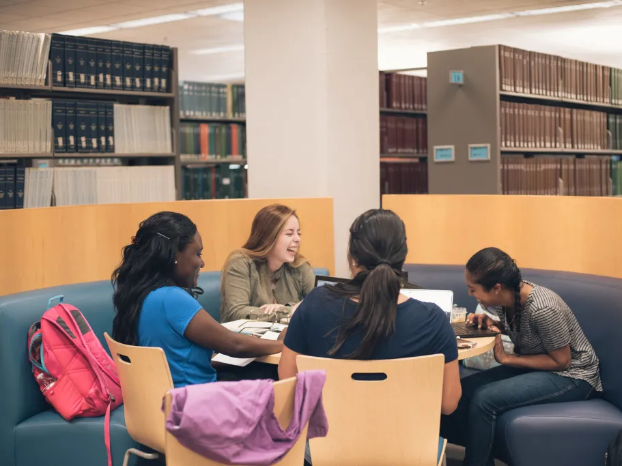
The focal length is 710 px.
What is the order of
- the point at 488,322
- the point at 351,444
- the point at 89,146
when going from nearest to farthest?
the point at 351,444 < the point at 488,322 < the point at 89,146

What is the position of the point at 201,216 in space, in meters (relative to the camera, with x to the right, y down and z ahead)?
(-0.55, -0.08, 3.60)

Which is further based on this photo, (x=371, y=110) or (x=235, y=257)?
(x=371, y=110)

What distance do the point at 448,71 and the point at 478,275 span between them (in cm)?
321

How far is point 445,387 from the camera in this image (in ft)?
6.63

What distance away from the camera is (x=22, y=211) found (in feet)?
9.87

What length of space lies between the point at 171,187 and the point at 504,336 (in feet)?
10.6

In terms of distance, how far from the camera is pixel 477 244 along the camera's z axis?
12.0ft

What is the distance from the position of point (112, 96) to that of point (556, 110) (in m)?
3.74

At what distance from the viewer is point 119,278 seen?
2.45 meters

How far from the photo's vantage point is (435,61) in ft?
18.6

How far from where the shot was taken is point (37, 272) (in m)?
3.07

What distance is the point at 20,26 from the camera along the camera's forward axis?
8.01 meters

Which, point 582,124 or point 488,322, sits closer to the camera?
point 488,322

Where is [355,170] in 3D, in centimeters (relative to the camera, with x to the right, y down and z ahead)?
(27, -37, 425)

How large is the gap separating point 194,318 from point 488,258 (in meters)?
1.17

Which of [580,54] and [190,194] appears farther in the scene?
[580,54]

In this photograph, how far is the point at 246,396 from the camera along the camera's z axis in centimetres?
151

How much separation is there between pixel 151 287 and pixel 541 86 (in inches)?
180

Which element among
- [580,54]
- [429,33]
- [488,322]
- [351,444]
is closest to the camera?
[351,444]

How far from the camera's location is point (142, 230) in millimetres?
2476

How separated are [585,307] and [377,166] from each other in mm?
1747

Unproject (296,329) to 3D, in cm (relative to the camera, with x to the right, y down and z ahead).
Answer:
(-4, 28, 204)
